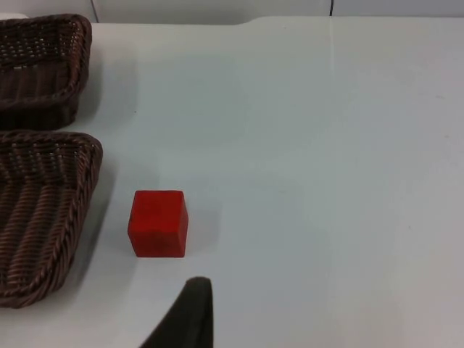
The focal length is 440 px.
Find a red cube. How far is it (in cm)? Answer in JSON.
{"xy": [158, 222], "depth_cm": 41.6}
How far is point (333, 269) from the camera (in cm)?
43.1
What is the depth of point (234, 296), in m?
0.418
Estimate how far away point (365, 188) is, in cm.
49.3
